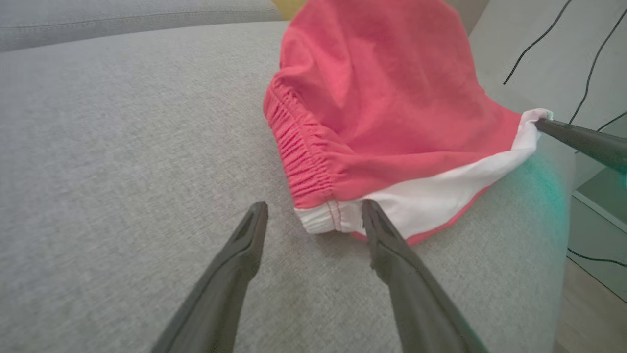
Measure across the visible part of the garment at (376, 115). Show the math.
Physical size ≈ 15.6 cm
Edges: (290, 23), (464, 210)
Apparent size = √((464 − 290)² + (210 − 23)²) = 255 px
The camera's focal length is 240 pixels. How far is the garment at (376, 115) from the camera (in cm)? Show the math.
Depth = focal length × physical size ÷ apparent size = 240 × 15.6 ÷ 255 = 14.7 cm
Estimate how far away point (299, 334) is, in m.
0.101
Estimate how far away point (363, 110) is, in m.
0.143
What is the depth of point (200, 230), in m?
0.115
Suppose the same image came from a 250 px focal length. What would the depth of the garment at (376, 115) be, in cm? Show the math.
Depth = focal length × physical size ÷ apparent size = 250 × 15.6 ÷ 255 = 15.3 cm
